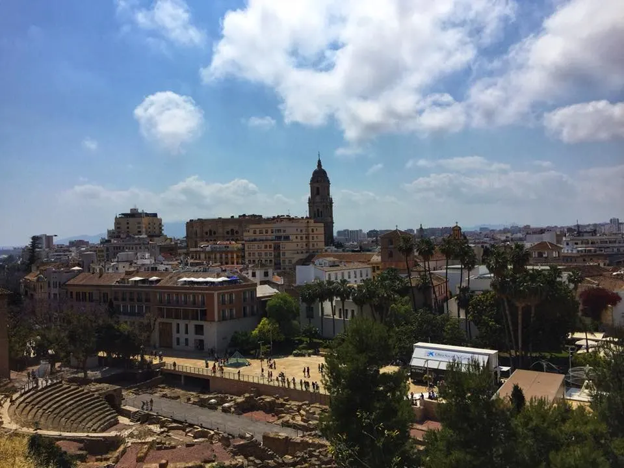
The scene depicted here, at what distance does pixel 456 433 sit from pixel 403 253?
47308 millimetres

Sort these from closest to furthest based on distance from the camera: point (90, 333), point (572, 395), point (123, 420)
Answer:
point (572, 395)
point (123, 420)
point (90, 333)

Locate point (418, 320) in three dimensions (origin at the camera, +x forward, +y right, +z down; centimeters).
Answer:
(5503, 1058, 864)

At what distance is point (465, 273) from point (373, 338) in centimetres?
5197

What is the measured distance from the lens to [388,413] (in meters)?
28.4

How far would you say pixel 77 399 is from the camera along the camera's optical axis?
4406cm

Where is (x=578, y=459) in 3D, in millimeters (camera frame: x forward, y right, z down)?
(19266, 9298, 7871)

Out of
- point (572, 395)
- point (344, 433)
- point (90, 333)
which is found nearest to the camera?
point (344, 433)

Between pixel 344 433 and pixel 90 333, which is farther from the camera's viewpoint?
pixel 90 333

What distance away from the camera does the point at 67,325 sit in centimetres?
5659

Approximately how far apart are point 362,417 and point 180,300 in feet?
150

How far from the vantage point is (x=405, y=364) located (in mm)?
52688

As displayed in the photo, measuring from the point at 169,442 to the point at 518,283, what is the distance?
1222 inches

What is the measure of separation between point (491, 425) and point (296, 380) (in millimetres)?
31061

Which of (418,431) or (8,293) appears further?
(8,293)

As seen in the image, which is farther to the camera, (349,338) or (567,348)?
(567,348)

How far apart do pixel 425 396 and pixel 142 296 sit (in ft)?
144

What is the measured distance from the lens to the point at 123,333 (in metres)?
57.8

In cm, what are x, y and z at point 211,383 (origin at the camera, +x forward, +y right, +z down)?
(5397, -980, 1456)

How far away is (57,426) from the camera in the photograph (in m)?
38.3

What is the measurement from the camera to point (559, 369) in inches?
1908

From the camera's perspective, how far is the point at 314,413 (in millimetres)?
43188

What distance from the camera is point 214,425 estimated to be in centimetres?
4288
